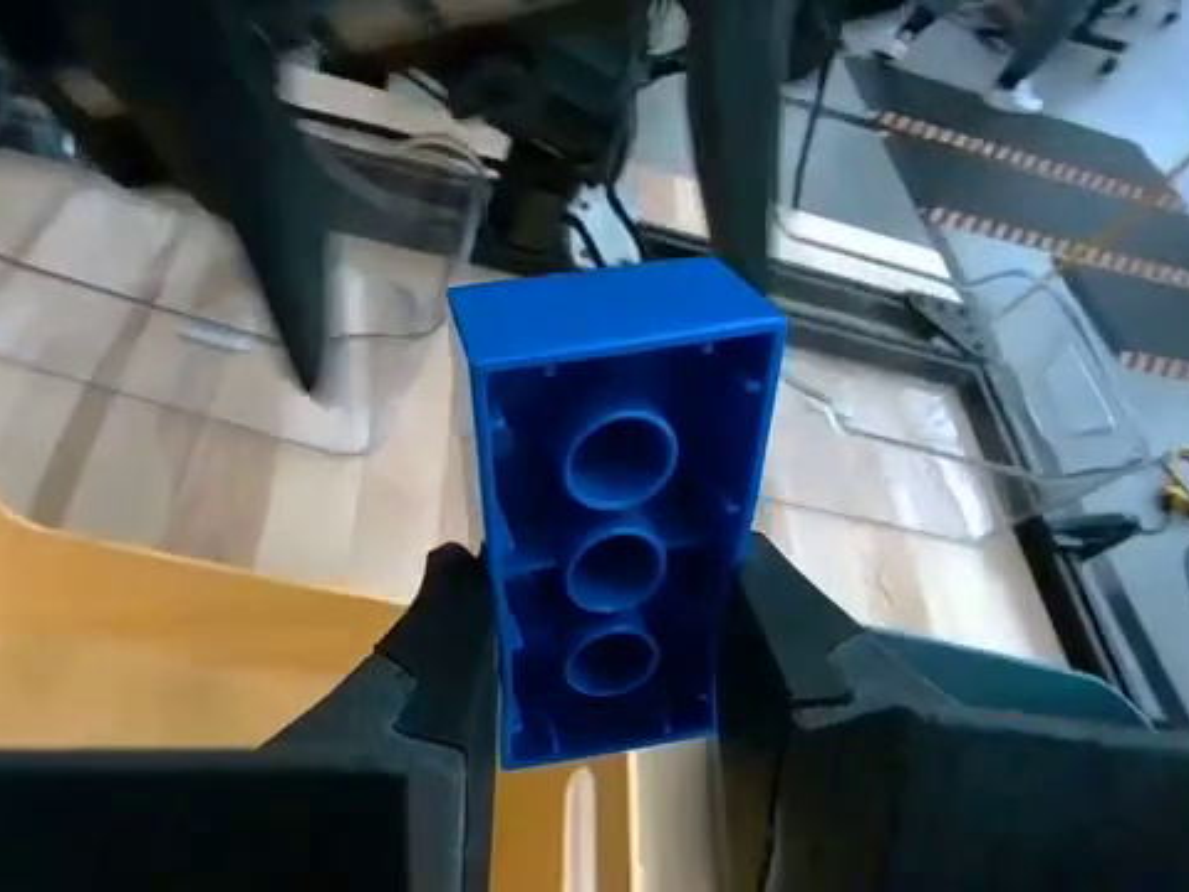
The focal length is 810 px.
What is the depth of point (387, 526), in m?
0.420
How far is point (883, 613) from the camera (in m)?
0.476
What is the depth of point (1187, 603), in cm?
182.9
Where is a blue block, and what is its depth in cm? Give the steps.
Location: (618, 496)
Edge pixels: (612, 268), (665, 743)
Size in pixels = sqrt((665 - 612)**2 + (743 - 268)**2) = 478 px
Physical size ~ 5.2 cm
Distance = focal length * physical size / size in pixels = 810 * 5.2 / 478 = 8.8 cm
